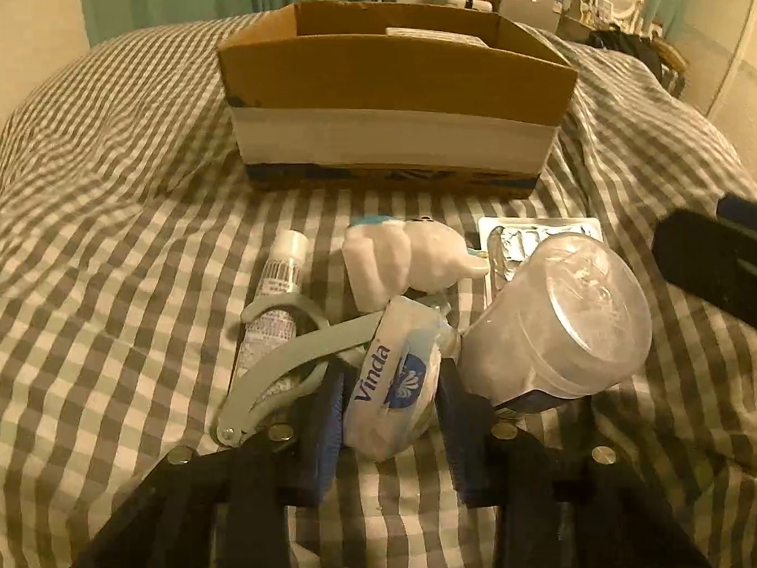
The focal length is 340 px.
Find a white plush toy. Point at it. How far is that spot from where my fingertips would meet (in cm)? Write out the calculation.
Where the fingertips would meet: pixel (388, 371), depth ≈ 13.1 cm
White plush toy: pixel (391, 255), depth ≈ 14.7 cm
Ahead = object depth - fingertip depth = 14.7 - 13.1 = 1.6 cm
Right of the fingertips ≈ 0.1 cm
Down from the fingertips ≈ -4.7 cm
Total distance = √(ahead² + right² + down²) = √(1.6² + 0.1² + (-4.7)²) = 5.0 cm
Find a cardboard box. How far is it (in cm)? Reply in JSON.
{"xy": [333, 101], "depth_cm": 16.9}
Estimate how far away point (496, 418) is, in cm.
8.5
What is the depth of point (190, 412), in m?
0.129
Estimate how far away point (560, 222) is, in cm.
20.8
